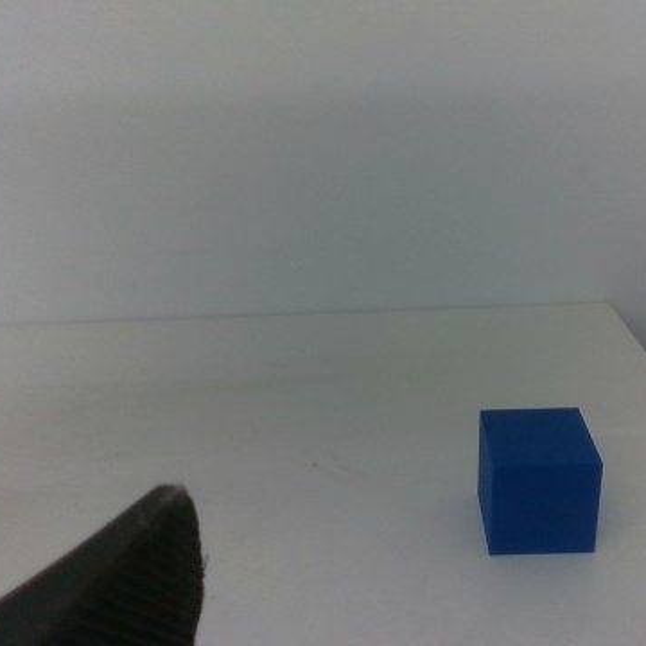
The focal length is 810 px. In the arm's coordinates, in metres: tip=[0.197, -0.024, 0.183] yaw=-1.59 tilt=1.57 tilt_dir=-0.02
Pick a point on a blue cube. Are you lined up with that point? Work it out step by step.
Blue cube: pixel (539, 480)
Where the gripper would land, going straight down: below the image
Gap right in the image ≈ 0.052 m
Gap up in the image ≈ 0.218 m
Image right, in the arm's axes = (cos(yaw), sin(yaw)) = (cos(-1.59), sin(-1.59)) = (-0.019, -1.000)
Image up, in the arm's axes = (-sin(yaw), cos(yaw)) = (1.000, -0.019)
Move = gap right × image right + gap up × image up = 0.052 × (-0.019, -1.000) + 0.218 × (1.000, -0.019) = (0.217, -0.056) m
Target = tip + move = (0.197, -0.024) + (0.217, -0.056) = (0.414, -0.080) m
Distance to move = √(0.217² + (-0.056)²) = 0.224 m
Lined up (within 0.02 m)? 0.224 ≥ 0.02, so no
